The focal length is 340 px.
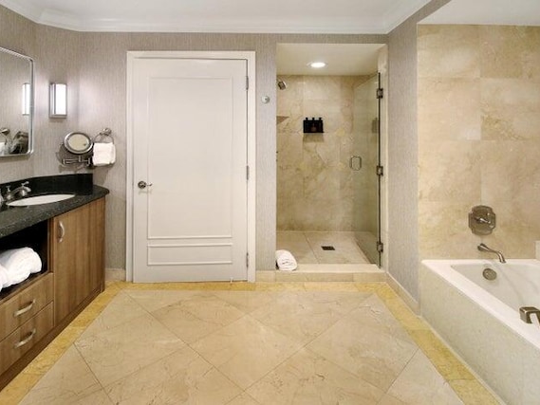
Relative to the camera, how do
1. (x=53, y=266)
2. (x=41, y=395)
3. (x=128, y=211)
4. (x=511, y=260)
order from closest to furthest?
1. (x=41, y=395)
2. (x=53, y=266)
3. (x=511, y=260)
4. (x=128, y=211)

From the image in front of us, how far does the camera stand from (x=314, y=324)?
2.41 metres

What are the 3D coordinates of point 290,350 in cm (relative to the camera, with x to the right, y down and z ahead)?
(13, 90, 208)

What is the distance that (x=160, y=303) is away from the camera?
107 inches

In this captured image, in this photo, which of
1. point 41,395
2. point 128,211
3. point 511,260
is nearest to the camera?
point 41,395

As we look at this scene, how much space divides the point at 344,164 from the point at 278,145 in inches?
38.3

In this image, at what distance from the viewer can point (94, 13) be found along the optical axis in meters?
2.87

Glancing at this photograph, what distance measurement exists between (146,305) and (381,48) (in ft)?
10.1

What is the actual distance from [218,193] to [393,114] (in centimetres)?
171

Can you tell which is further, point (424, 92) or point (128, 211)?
point (128, 211)

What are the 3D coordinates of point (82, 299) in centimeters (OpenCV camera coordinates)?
(-141, 73, 255)

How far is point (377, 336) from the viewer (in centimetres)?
226

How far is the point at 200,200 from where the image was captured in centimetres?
315

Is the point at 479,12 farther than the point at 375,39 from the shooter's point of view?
No

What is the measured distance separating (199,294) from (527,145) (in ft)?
9.19

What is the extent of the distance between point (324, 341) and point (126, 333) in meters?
1.30

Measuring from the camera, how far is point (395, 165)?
9.84 ft

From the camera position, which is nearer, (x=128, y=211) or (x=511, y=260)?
(x=511, y=260)

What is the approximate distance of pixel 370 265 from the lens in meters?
3.45

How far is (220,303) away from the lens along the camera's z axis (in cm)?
273

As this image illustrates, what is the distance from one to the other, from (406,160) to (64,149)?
114 inches

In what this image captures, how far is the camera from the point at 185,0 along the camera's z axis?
2.64 meters

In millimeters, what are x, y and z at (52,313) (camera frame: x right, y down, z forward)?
(-1370, 700, 2148)
